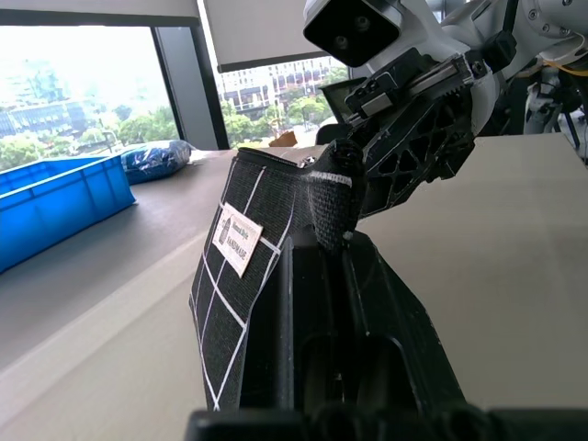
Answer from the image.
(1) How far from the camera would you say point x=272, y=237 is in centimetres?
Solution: 14.0
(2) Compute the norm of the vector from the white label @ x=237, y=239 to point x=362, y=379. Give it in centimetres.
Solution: 11.0
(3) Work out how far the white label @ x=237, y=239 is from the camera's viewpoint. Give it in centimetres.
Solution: 16.6
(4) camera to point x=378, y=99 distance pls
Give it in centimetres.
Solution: 17.1
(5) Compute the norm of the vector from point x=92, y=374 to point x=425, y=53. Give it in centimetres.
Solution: 27.4
